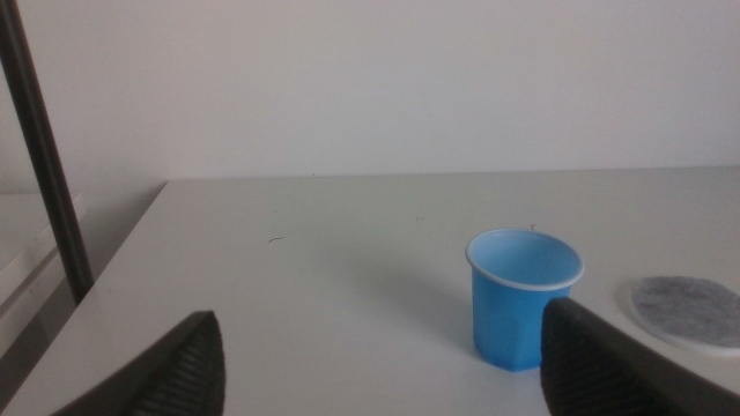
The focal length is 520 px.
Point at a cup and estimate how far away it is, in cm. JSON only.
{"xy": [523, 297], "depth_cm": 30.9}
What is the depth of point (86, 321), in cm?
39.7
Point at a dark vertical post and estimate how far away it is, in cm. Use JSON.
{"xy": [43, 162], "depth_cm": 38.8}
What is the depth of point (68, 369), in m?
0.351
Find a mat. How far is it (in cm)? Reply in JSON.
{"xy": [689, 311], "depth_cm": 39.1}
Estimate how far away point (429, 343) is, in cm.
36.9
